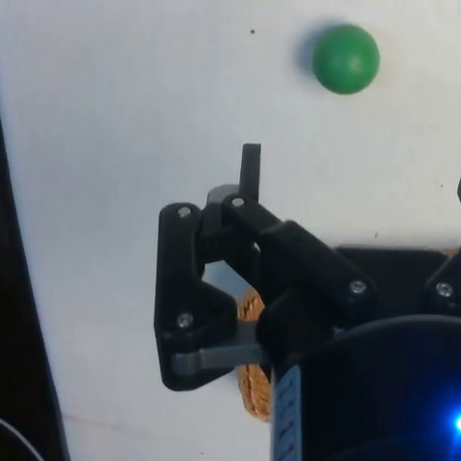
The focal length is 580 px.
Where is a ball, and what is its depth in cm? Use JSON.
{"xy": [346, 60], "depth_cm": 36.4}
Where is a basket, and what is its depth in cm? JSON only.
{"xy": [254, 388], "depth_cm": 54.2}
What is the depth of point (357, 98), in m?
0.423
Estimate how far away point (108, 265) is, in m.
0.511
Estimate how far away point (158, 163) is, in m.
0.450
